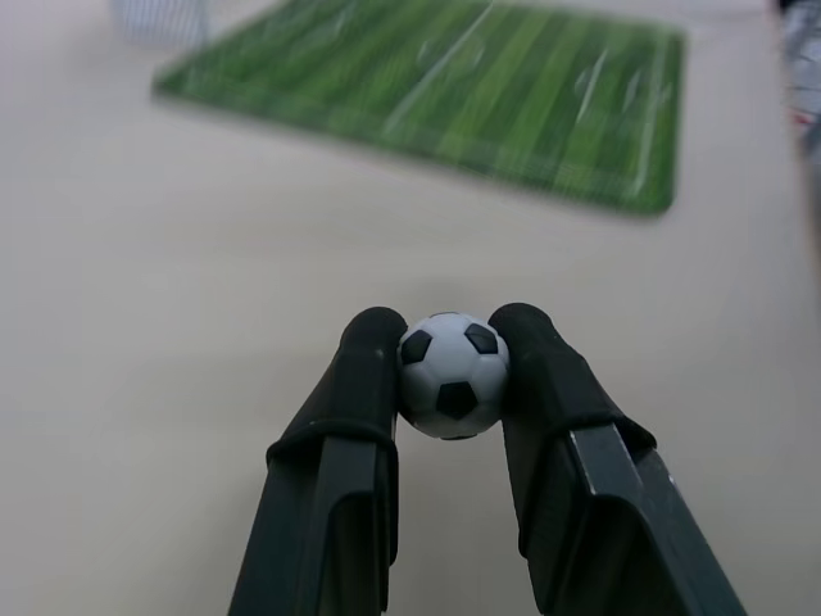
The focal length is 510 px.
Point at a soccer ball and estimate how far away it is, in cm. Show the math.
Position in the image: (452, 374)
Edge pixels: (451, 312), (459, 437)
Size in pixels = √((459 − 451)² + (437 − 312)²) = 125 px
Physical size ≈ 2.1 cm
Distance = focal length × physical size / size in pixels = 510 × 2.1 / 125 = 8.6 cm
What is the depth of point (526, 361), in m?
0.077
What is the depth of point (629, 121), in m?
0.228
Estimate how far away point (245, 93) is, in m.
0.253
